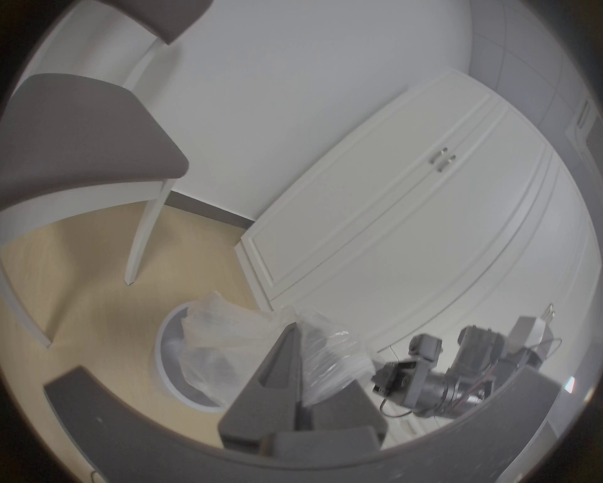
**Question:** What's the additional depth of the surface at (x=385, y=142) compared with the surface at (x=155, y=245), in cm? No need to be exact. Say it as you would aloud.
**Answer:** Eight centimetres

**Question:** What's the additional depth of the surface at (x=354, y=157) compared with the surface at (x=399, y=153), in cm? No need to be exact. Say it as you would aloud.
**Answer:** Nine centimetres

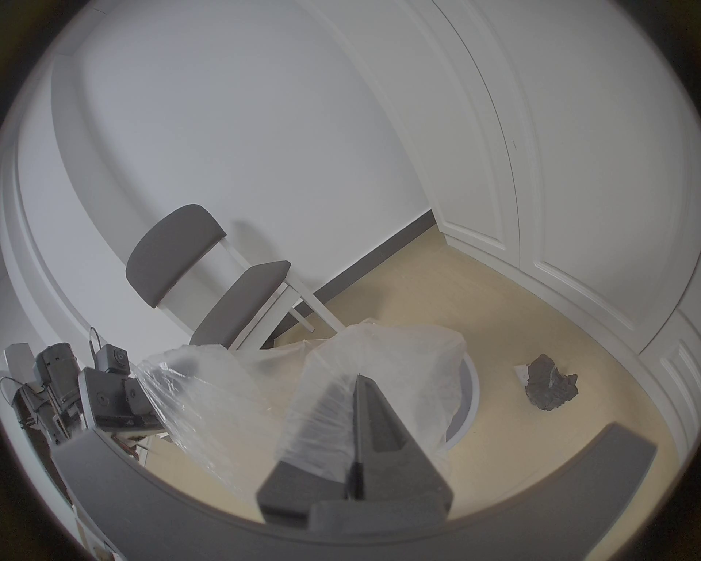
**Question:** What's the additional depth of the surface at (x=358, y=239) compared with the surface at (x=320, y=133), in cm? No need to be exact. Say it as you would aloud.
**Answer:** Twenty-six centimetres

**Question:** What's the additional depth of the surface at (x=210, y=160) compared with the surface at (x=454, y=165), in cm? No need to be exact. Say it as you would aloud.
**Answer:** Sixteen centimetres

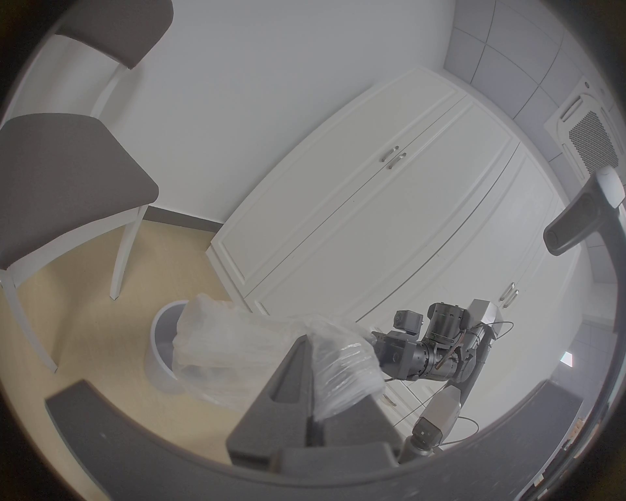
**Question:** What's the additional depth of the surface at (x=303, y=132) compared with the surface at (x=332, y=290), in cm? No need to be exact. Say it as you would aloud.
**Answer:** Twenty-nine centimetres

